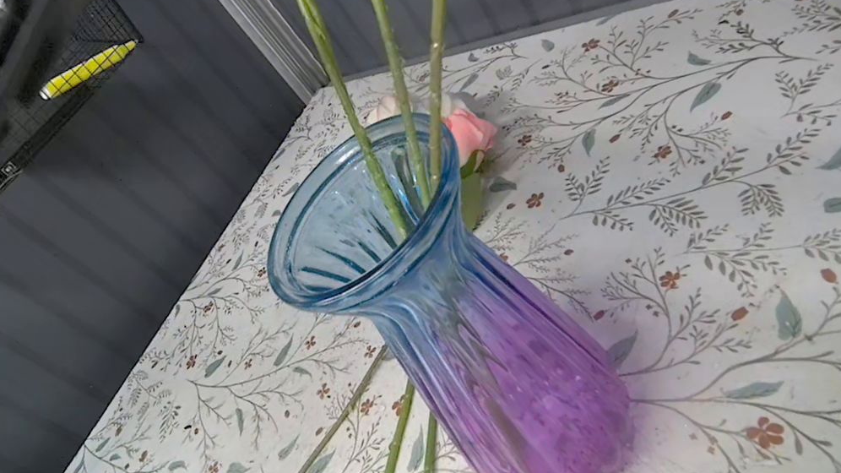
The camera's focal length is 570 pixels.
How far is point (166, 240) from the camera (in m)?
0.848
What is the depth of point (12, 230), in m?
0.710
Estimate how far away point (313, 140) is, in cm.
85.8
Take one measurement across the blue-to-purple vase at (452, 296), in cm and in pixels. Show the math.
Physical size ≈ 22.9 cm
Endpoints: (313, 169), (628, 457)
Apparent size = √((628 − 313)² + (457 − 169)²) = 427 px
